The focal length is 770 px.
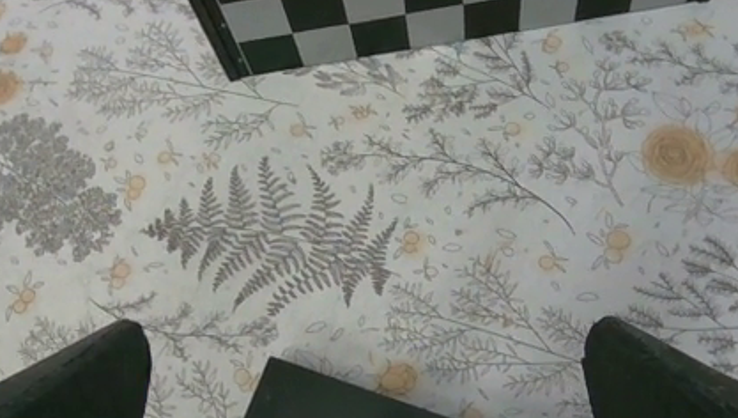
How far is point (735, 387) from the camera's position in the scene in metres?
0.10

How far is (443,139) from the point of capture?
476 mm

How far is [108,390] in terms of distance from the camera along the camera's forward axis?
127 millimetres

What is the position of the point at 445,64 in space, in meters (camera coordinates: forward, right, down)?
(0.499, 0.049, -0.093)

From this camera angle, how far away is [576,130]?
0.47 meters

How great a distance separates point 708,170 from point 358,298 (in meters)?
0.21

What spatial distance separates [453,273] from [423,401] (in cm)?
7.5

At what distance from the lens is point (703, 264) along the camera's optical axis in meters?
0.42

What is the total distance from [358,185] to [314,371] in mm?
125

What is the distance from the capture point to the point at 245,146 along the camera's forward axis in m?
0.49

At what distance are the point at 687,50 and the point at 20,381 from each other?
1.517 ft

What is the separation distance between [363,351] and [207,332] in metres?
0.09

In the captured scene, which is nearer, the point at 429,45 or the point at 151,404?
the point at 151,404

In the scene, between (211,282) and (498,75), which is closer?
(211,282)

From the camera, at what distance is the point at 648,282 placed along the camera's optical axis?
0.42m

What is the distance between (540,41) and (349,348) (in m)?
0.23

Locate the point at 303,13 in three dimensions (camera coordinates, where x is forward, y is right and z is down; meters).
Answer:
(0.465, -0.039, -0.117)

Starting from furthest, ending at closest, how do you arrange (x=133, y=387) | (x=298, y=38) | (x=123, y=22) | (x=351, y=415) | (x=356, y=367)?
(x=123, y=22) → (x=298, y=38) → (x=356, y=367) → (x=351, y=415) → (x=133, y=387)

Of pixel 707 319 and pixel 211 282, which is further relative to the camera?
pixel 211 282

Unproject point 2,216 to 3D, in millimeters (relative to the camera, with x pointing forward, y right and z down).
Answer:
(495, -238, 5)

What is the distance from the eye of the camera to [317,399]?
1.279 ft

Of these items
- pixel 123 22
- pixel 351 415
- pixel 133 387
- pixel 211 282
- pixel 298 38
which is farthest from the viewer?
pixel 123 22

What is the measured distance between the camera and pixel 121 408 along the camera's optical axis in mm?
133
